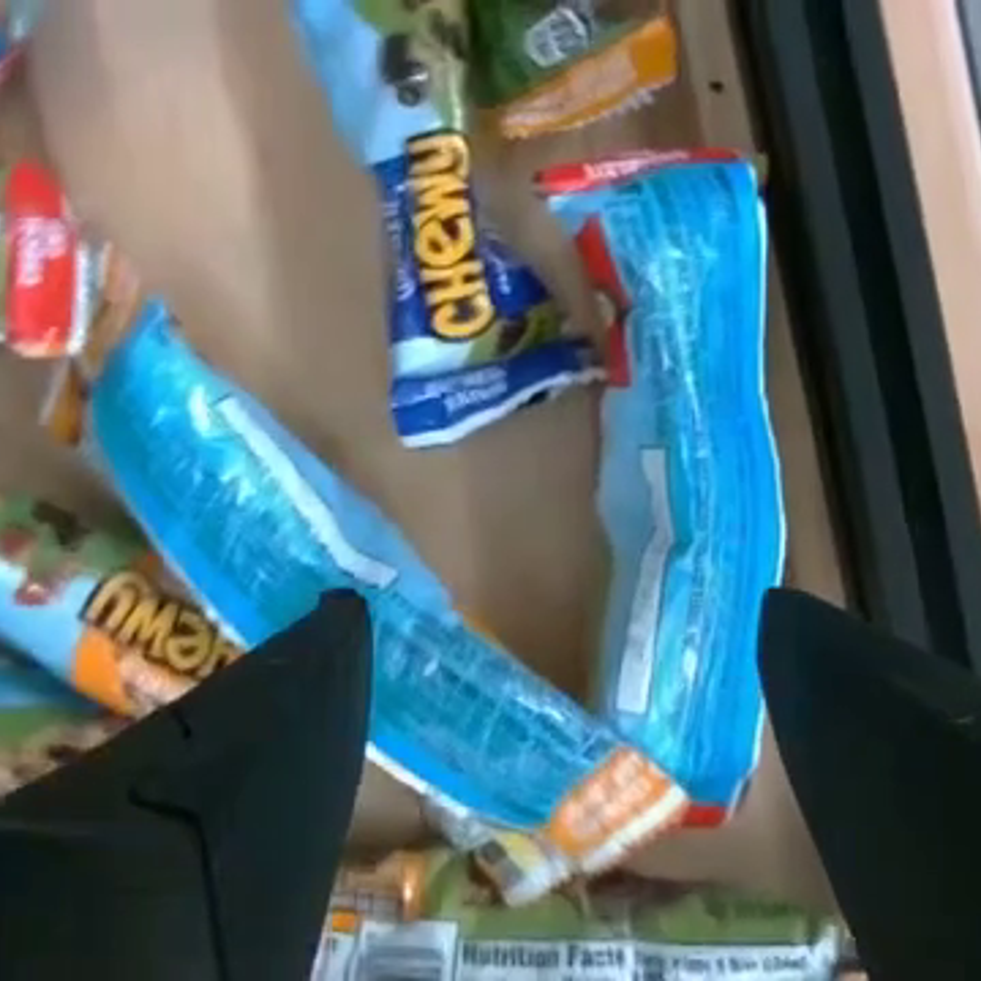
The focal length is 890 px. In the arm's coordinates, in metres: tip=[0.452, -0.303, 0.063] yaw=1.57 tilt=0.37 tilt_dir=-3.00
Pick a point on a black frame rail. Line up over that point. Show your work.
Black frame rail: pixel (832, 325)
Where the gripper would land: (574, 583)
Error right in the picture ≈ 0.044 m
Error up in the picture ≈ 0.047 m
Picture right, in the arm's axes = (cos(yaw), sin(yaw)) = (cos(1.57), sin(1.57)) = (0.001, 1.000)
Picture up, in the arm's axes = (-sin(yaw), cos(yaw)) = (-1.000, 0.001)
Move = error right × picture right + error up × picture up = 0.044 × (0.001, 1.000) + 0.047 × (-1.000, 0.001) = (-0.047, 0.044) m
Target = tip + move = (0.452, -0.303) + (-0.047, 0.044) = (0.405, -0.259) m
Distance to move = √((-0.047)² + 0.044²) = 0.064 m
Lined up before the move (within 0.02 m)? 0.064 ≥ 0.02, so no
